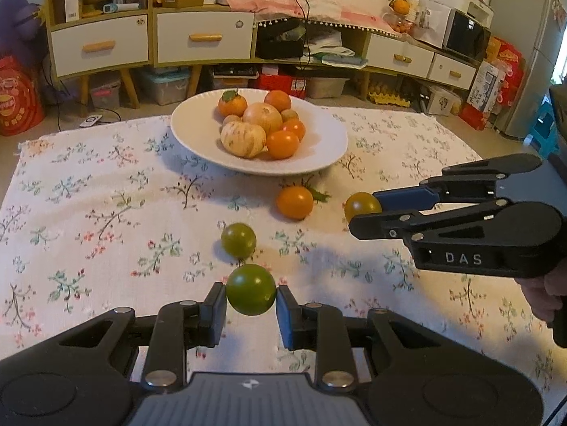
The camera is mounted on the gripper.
If an editor dragged the two together until they overlapped, respecting occlusion by depth, which of the orange fruit at column 278, row 99 or the green tomato at column 251, row 290 would stay fully visible?
the green tomato
If you kept only the pixel columns with index above width / 2, would the part of the white plate at column 195, row 123 still be visible?
no
